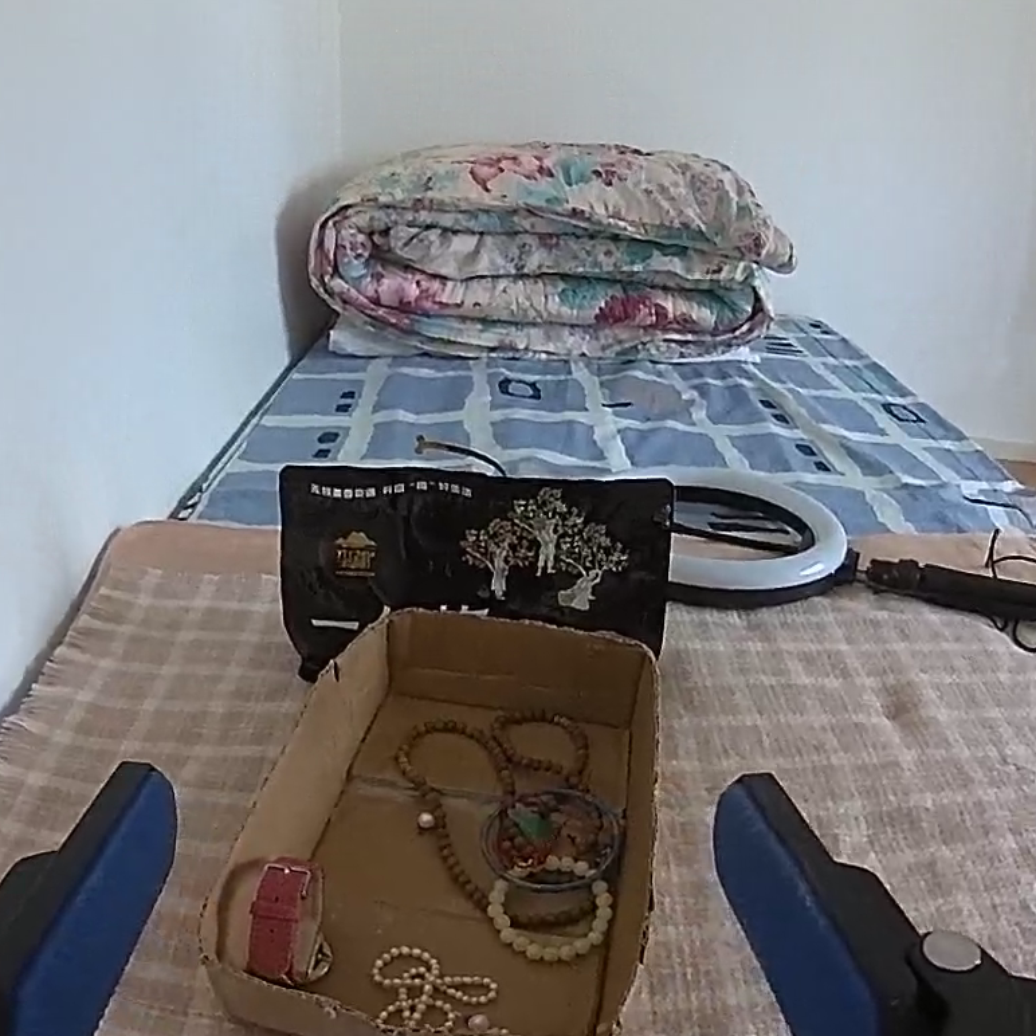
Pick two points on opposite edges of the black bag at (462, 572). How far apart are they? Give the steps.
True span ≈ 23.6 cm
Edge pixels: (281, 572), (667, 572)
Span in pixels = 667 − 281 = 386 px
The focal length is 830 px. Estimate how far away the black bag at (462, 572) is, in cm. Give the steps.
Distance from the camera = focal length × true span ÷ span in pixels = 830 × 23.6 ÷ 386 = 50.7 cm
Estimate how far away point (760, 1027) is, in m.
0.310
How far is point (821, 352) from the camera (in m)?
1.377
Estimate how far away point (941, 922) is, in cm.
34.3
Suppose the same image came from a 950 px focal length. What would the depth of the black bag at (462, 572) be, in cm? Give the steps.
Distance from the camera = focal length × true span ÷ span in pixels = 950 × 23.6 ÷ 386 = 58.1 cm
